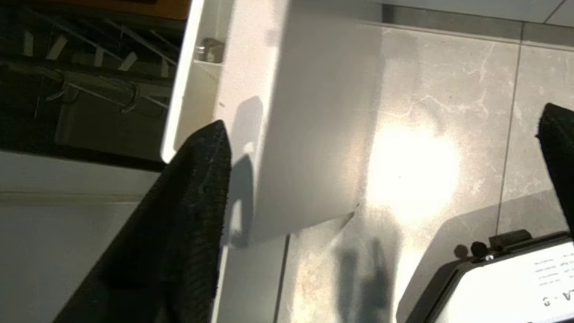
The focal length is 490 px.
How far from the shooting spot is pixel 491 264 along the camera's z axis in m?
0.623

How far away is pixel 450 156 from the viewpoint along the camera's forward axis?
35.05 inches

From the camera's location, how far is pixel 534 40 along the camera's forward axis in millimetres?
886

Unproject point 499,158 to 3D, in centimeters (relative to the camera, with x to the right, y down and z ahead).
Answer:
(39.9, -0.6, 87.0)

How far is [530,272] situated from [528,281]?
0.041 feet

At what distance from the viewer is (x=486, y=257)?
0.641 metres

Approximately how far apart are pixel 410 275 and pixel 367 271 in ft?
0.269

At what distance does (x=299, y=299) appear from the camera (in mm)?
926

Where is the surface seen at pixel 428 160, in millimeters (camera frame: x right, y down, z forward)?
(268, -2, 899)

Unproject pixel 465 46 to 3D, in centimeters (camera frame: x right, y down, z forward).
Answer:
(34.4, -22.4, 90.5)

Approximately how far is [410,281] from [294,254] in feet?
0.744

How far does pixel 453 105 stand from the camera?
35.57 inches

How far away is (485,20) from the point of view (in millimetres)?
900

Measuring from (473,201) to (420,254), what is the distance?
0.462ft

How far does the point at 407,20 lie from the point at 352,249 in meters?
0.456

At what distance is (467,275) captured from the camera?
630 millimetres

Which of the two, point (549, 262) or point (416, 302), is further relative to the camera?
point (416, 302)

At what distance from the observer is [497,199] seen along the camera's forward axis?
0.862 metres

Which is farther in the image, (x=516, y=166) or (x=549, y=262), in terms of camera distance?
(x=516, y=166)

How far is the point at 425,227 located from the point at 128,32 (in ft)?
2.085

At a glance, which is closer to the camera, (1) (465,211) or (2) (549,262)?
(2) (549,262)
